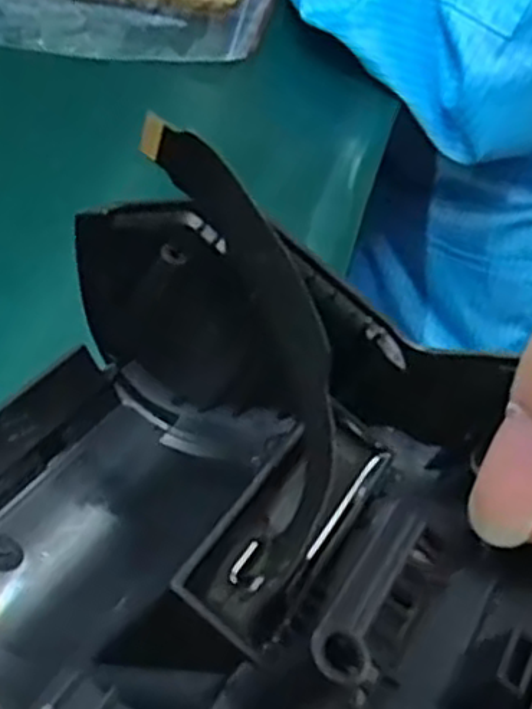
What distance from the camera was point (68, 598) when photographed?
0.109m

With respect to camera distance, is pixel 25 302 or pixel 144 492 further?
pixel 25 302

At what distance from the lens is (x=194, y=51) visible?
1.615 ft

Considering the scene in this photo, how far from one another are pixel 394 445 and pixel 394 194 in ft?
1.903

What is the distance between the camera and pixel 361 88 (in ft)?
1.619

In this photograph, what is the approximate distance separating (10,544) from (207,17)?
1.539 feet

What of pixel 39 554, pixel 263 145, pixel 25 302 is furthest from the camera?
pixel 263 145

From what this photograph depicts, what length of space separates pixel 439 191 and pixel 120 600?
587 mm

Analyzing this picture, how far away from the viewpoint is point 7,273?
36.5 centimetres

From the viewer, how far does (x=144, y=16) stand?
53.4 centimetres

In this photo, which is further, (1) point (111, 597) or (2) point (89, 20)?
(2) point (89, 20)

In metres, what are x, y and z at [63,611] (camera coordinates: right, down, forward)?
(-0.026, 0.034, 0.107)

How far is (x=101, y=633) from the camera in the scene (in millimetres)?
101

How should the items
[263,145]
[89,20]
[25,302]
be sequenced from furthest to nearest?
[89,20]
[263,145]
[25,302]

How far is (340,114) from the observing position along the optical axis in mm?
485

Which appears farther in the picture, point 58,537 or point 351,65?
point 351,65

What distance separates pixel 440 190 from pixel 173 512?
0.567 m

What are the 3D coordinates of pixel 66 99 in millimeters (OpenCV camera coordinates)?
(-110, -138, 480)

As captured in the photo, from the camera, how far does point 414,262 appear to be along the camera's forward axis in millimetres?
694

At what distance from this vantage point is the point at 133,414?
14.2 cm

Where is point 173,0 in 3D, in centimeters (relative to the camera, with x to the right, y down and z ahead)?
(-5.6, -20.7, 52.9)

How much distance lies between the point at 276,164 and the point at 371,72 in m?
0.082
